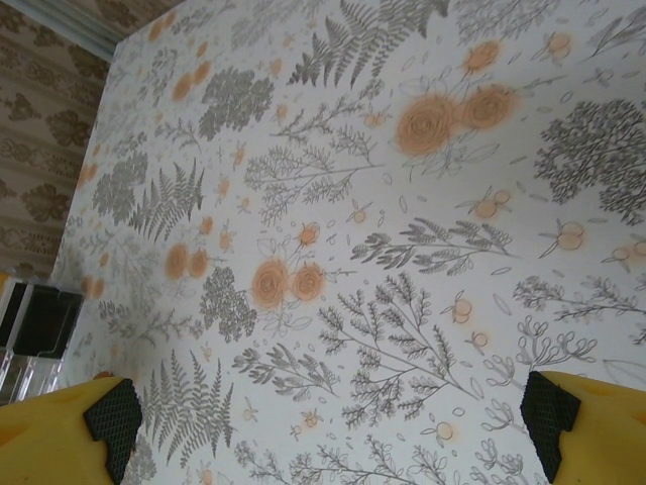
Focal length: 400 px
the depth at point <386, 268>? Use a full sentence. The depth of point <386, 268> is 11 in.
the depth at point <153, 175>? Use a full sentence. The depth of point <153, 175> is 20 in.
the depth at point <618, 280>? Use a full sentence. The depth of point <618, 280> is 7 in.
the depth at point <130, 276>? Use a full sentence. The depth of point <130, 276> is 19 in.
